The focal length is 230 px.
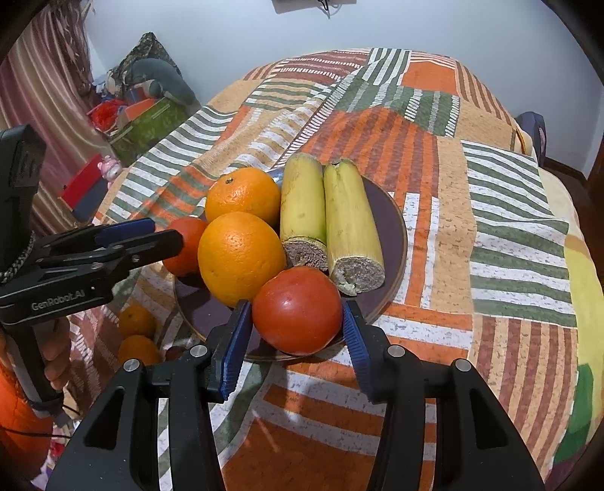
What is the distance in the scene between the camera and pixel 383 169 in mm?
217

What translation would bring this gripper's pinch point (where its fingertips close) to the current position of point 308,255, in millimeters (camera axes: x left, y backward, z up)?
(-8, -27, 33)

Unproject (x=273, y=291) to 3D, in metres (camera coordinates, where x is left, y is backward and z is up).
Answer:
(0.010, -0.105, -0.019)

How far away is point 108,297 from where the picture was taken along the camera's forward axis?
0.085m

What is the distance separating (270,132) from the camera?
278 mm

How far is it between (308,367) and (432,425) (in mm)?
86

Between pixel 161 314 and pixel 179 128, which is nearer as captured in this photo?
pixel 161 314

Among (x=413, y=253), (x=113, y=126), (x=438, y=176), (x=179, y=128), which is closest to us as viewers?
(x=413, y=253)

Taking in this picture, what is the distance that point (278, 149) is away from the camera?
278 millimetres

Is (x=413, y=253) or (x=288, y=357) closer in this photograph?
(x=288, y=357)

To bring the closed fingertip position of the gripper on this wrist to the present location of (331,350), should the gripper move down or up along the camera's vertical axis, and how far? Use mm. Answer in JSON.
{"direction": "down", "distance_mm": 23}

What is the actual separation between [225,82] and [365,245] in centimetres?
154.8

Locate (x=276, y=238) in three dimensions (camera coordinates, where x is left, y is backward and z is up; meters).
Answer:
(0.011, -0.140, 0.007)

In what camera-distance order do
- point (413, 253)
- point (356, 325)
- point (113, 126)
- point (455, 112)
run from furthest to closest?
point (113, 126) → point (455, 112) → point (413, 253) → point (356, 325)

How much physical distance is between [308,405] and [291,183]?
0.159 m

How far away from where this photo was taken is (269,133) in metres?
0.279

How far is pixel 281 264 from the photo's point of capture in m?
0.139

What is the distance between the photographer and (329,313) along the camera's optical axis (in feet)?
0.334

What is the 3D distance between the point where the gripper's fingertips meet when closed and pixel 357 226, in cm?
6.3

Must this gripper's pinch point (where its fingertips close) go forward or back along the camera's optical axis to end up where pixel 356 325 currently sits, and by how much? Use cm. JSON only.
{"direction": "back", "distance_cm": 3.4}

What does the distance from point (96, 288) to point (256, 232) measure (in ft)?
0.306

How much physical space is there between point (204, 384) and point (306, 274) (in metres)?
0.066

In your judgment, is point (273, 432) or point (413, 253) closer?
point (273, 432)

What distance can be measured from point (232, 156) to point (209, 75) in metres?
1.345

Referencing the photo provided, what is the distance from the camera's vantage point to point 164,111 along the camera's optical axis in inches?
45.24

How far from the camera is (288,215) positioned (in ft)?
0.538

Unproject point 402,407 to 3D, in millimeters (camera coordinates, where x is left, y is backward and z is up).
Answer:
(-30, -48, -43)
